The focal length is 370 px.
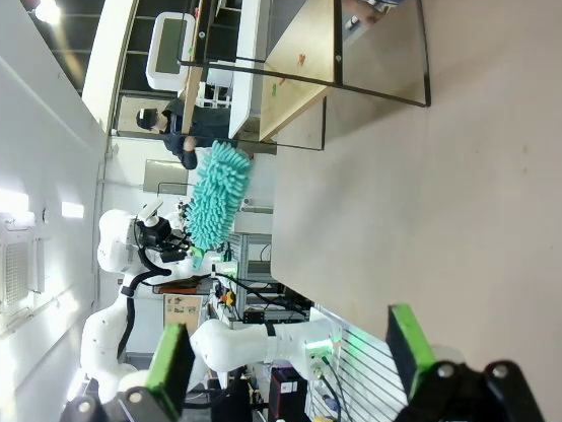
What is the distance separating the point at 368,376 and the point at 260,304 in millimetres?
1726

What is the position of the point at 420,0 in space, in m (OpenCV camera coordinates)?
(0.231, -0.346, 0.501)

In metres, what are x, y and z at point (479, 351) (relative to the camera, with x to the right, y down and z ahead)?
(0.239, 0.169, 0.372)

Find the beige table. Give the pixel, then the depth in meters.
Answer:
[480,183], 0.398 meters

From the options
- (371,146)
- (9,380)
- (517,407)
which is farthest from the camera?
(9,380)

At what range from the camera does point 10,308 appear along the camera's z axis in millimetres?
2359

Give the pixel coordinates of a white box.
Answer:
[254, 14]

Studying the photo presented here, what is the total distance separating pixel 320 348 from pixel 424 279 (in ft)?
1.99

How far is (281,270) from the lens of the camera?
1.14 meters

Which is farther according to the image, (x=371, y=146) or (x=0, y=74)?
(x=0, y=74)

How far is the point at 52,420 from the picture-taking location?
2.91 m

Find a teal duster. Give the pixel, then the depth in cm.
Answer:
(214,195), 71.0 cm

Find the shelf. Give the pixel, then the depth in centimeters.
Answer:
[309, 44], 52.6 centimeters

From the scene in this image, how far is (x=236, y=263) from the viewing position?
7.923 feet

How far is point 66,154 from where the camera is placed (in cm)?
369.4

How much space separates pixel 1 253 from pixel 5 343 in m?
0.73

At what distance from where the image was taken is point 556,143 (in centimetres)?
29.0

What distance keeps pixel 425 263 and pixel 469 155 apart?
0.546 feet

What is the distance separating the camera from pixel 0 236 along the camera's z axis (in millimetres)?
2231

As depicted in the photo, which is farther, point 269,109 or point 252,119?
point 252,119

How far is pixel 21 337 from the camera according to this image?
2.49 m
